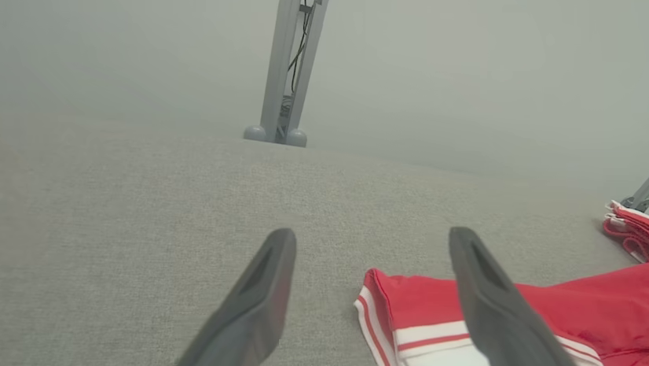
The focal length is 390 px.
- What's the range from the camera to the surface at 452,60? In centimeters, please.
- 69.7 cm.
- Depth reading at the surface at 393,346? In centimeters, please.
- 24.9 cm.
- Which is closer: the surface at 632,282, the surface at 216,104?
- The surface at 632,282.
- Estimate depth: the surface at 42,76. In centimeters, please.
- 63.5 cm.
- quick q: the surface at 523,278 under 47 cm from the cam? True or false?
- True.
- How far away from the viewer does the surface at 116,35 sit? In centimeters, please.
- 61.0 cm.
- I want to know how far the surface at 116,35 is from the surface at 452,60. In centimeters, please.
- 54.6 cm.
